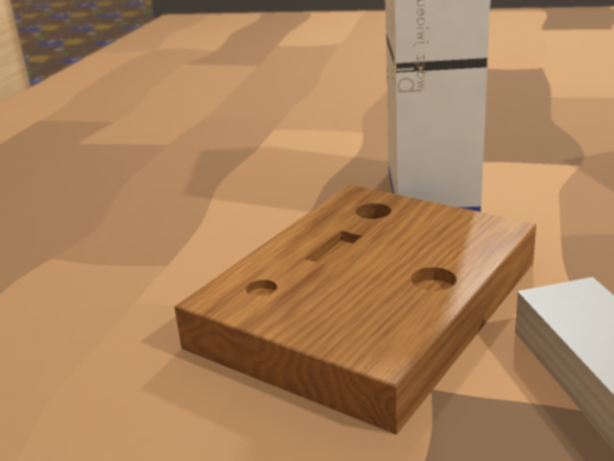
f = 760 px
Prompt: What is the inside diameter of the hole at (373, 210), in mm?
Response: roughly 15 mm

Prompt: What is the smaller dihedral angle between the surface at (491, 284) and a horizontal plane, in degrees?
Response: roughly 89 degrees

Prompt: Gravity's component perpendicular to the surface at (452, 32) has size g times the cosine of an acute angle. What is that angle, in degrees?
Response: roughly 90 degrees

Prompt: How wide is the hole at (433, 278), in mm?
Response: roughly 16 mm

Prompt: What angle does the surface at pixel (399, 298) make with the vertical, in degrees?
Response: roughly 90 degrees

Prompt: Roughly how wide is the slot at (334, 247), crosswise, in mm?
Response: roughly 10 mm

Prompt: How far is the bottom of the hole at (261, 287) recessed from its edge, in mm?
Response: roughly 4 mm

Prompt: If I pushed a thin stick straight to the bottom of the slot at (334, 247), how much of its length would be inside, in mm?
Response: roughly 4 mm

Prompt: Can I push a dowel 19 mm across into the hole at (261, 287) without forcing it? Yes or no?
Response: no

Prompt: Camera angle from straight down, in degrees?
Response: roughly 63 degrees

